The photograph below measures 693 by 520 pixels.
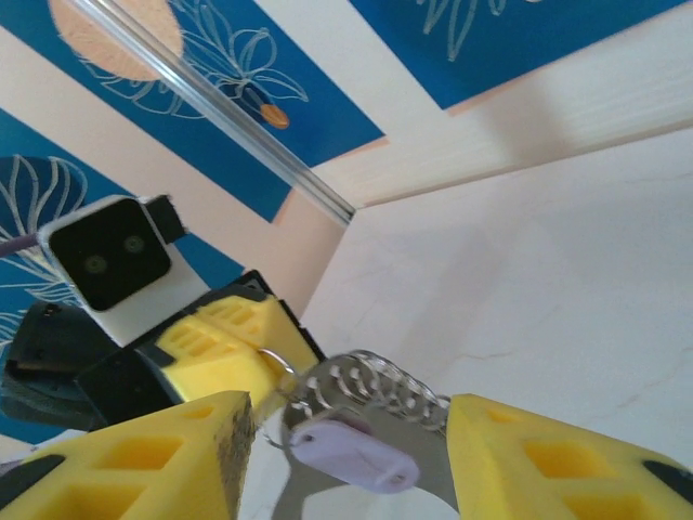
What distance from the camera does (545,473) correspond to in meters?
0.071

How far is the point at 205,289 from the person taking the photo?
8.90 inches

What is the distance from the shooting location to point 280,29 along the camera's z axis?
61.0 cm

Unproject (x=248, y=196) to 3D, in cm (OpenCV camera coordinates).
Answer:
(-19.6, -13.0, 87.0)

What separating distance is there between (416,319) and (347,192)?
1.368 ft

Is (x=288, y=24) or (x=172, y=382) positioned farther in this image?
(x=288, y=24)

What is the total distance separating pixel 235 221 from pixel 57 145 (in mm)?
319

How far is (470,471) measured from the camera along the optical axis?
7.9 centimetres

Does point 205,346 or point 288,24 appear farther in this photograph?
point 288,24

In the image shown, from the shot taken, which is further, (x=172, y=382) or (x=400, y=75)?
(x=400, y=75)

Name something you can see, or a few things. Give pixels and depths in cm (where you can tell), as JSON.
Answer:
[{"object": "keyring", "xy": [374, 385]}, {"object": "key", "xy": [353, 455], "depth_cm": 13.7}]

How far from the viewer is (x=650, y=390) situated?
0.343m

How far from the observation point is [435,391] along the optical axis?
0.500 meters

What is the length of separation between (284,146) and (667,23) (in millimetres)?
646

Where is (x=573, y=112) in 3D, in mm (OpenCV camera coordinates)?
(280, -181, 516)

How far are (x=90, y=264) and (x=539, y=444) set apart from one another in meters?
0.185

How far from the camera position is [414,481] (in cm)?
14.2

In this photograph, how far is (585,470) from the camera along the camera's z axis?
0.067 meters
